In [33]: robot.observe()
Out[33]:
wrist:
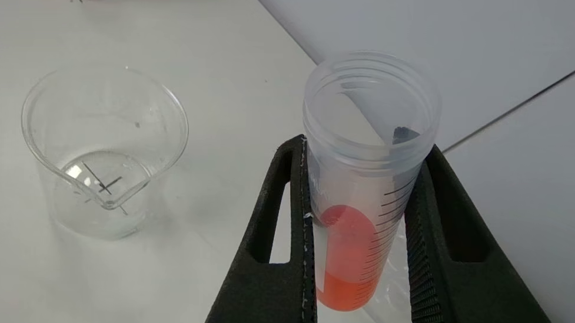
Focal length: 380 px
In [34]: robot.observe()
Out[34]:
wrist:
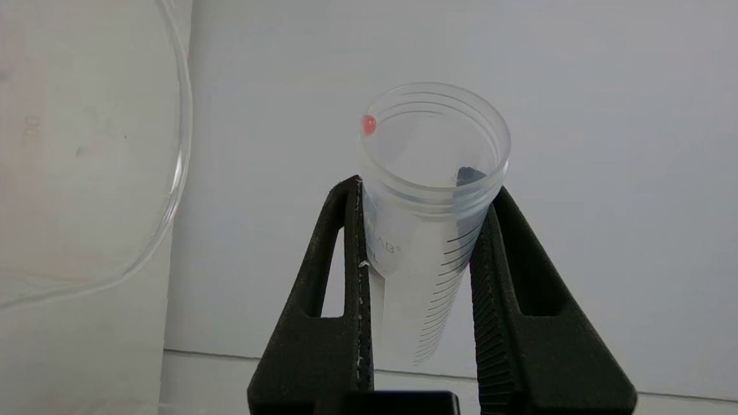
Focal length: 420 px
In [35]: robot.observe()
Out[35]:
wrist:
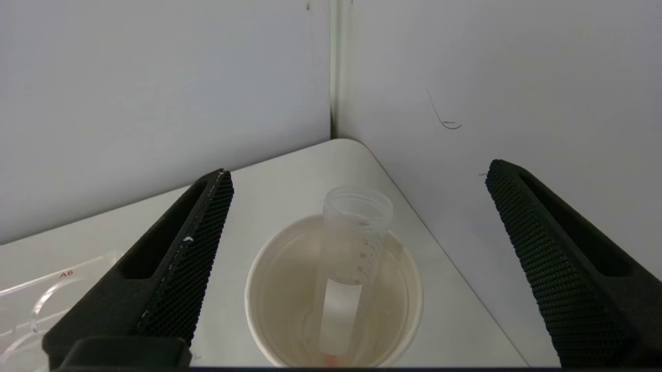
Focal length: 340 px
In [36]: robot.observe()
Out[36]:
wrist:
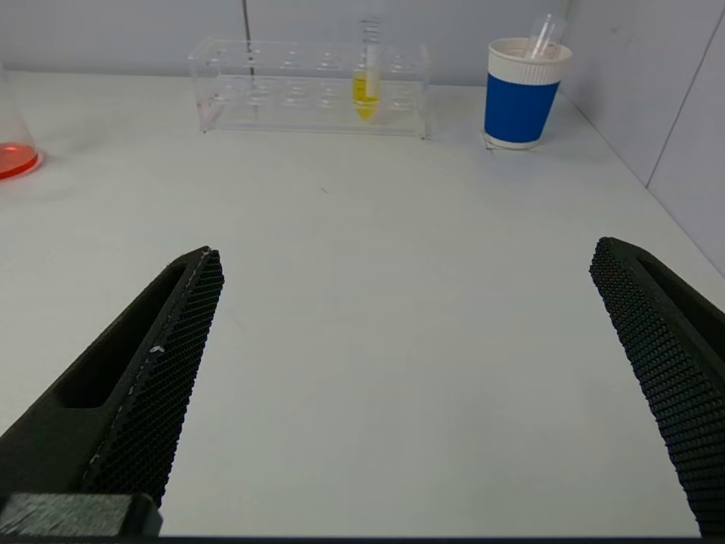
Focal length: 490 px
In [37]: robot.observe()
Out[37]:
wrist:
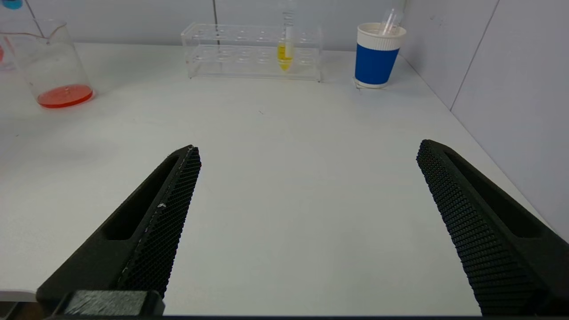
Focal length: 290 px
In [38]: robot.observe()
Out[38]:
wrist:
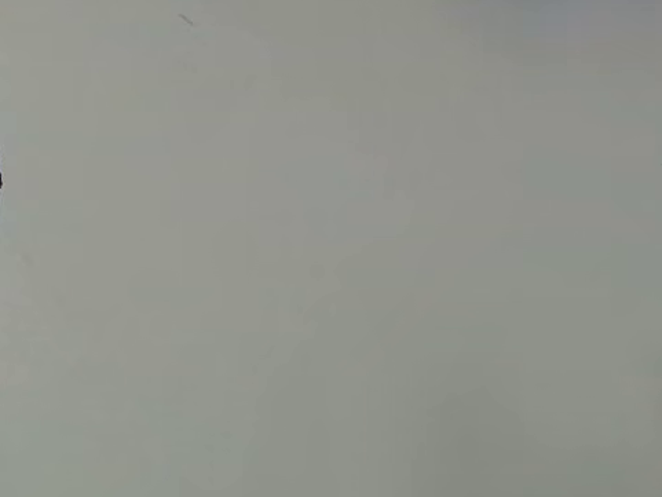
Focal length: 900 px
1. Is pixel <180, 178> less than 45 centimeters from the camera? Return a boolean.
True
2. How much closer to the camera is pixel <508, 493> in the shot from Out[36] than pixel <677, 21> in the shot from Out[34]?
14.3 centimeters.
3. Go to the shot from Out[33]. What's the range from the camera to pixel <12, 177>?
28.0 centimeters.
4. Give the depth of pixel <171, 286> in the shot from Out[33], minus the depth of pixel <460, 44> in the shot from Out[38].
-12.7 centimeters.
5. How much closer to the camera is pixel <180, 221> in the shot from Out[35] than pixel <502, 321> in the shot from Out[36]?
20.9 centimeters.
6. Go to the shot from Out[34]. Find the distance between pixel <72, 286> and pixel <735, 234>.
52.7 centimeters.
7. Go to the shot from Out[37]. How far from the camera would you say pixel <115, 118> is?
40.2 centimeters.
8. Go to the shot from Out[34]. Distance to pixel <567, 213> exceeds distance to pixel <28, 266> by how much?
16.6 centimeters.
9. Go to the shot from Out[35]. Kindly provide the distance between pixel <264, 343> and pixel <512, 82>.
15.6 centimeters.
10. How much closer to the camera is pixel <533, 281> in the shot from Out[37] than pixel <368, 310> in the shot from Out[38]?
22.6 centimeters.
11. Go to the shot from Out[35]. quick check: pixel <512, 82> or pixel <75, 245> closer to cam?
Pixel <512, 82>.
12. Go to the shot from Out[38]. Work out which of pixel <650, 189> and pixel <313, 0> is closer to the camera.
Pixel <650, 189>.
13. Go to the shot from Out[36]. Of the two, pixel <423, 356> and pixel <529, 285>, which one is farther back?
Pixel <529, 285>.
